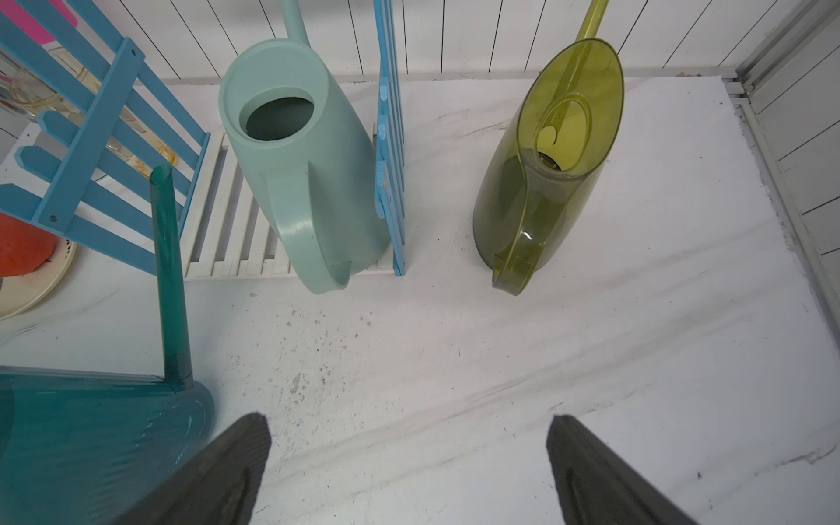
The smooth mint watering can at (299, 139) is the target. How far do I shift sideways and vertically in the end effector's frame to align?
Move the gripper 7.7 centimetres to the left and 6.9 centimetres up.

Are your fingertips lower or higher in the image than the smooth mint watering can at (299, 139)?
In the image, the fingertips appear lower than the smooth mint watering can at (299, 139).

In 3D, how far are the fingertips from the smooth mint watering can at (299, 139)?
It measures 18.0 centimetres.

